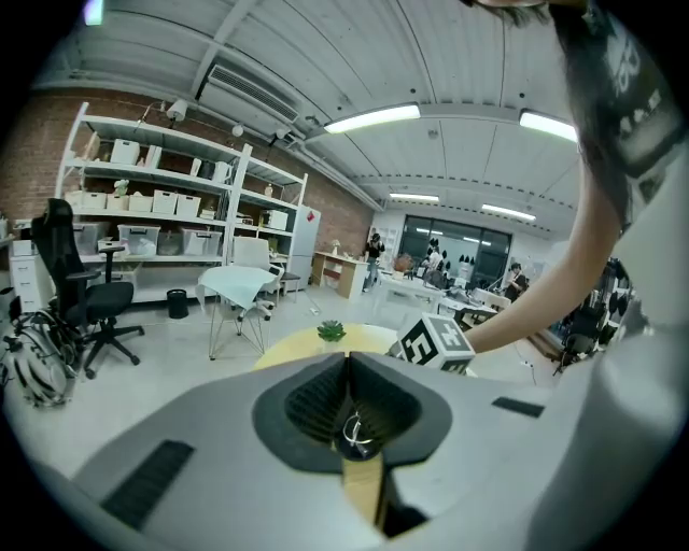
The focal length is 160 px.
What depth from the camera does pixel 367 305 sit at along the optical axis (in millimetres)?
2964

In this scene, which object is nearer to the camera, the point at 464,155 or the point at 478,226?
the point at 464,155

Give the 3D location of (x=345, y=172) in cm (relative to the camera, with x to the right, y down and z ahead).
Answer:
(-3.1, -260.4, 380.2)

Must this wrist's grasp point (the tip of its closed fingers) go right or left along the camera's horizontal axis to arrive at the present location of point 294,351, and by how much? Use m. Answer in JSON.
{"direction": "left", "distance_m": 0.139}

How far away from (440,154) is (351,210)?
8.976ft

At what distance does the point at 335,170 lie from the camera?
2948mm

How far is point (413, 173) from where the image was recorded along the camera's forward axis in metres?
3.006

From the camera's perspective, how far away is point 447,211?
4.180 m

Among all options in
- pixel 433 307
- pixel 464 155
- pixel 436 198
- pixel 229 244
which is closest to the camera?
pixel 433 307

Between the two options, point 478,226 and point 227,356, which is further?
point 478,226

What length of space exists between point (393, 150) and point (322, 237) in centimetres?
236.1

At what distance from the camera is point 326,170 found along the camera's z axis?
2962mm

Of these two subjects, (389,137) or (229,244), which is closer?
(229,244)

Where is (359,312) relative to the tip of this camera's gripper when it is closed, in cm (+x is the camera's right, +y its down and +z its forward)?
(19.4, 56.9, 241.0)

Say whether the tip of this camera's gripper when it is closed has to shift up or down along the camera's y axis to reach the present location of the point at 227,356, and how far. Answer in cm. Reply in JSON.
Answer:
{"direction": "down", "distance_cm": 62.1}

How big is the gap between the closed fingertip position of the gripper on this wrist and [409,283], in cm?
150.8

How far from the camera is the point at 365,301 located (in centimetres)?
312.5

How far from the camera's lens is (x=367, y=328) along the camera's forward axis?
57.9 cm

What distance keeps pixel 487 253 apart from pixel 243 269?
18.127 ft

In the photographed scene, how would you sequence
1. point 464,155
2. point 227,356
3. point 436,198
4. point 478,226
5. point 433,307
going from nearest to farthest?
point 227,356, point 433,307, point 464,155, point 436,198, point 478,226

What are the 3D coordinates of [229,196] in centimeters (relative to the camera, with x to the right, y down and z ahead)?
(-140.1, -93.0, 160.6)

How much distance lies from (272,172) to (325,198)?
1731 millimetres

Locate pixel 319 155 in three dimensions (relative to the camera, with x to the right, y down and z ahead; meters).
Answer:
(-0.591, -2.587, 3.078)

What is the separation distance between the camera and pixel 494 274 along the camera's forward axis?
3696 mm

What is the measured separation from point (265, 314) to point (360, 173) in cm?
375.6

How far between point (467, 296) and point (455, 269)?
3.095 metres

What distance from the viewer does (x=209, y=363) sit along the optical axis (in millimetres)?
922
